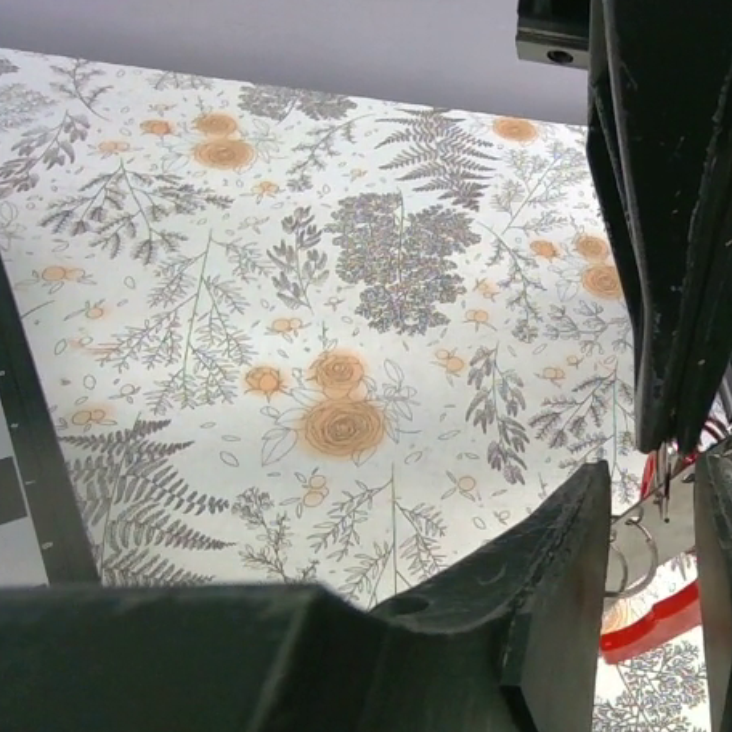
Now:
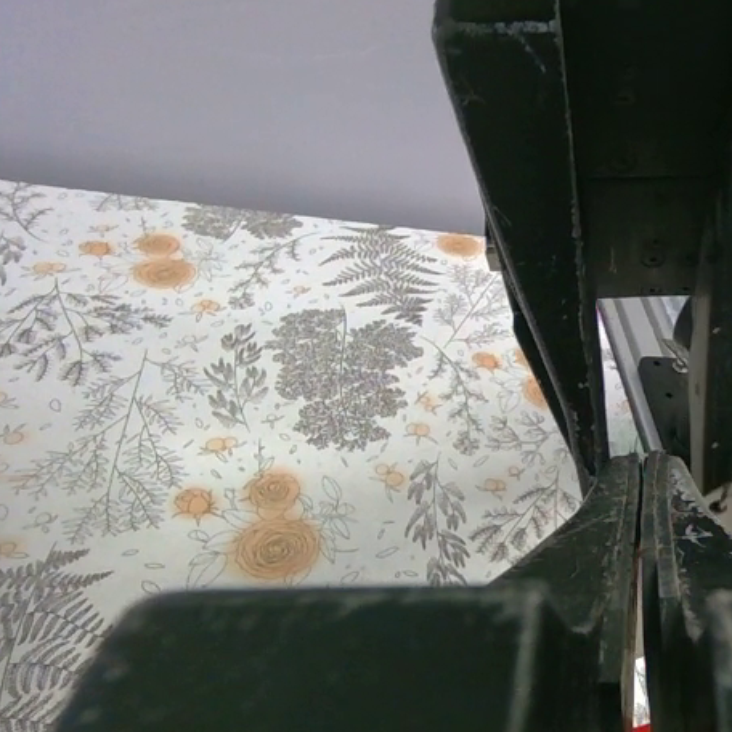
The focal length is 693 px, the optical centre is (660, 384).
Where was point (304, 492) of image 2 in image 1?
[367, 373]
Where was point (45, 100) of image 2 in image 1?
out of view
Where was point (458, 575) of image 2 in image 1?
[518, 460]
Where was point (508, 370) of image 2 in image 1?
[566, 258]
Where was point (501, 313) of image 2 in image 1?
[560, 201]
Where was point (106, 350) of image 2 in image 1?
[173, 230]
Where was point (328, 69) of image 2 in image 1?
out of view
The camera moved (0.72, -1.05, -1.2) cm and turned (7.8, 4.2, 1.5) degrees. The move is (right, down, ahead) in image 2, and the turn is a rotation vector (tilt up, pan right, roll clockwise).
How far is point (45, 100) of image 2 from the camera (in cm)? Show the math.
In image 1: out of view, so can't triangulate
Depth by eye ≈ 54.2 cm
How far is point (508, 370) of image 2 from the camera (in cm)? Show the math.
In image 1: (566, 258)
Lens distortion: small
Without the rotation = (566, 258) rotated by (-7.8, -4.2, -1.5) degrees = (513, 356)
Disparity in y = 356 − 370 = -14 px
Pixels from centre = 356 − 384 = -28 px
Depth = (focal length × move down − pixels from centre × move ahead) ÷ disparity = (693 × (-1.05) − (-28) × (-1.2)) ÷ (-14) = (-727.65 − 33.6) ÷ (-14) = -761.25 ÷ (-14) = 54.4 cm
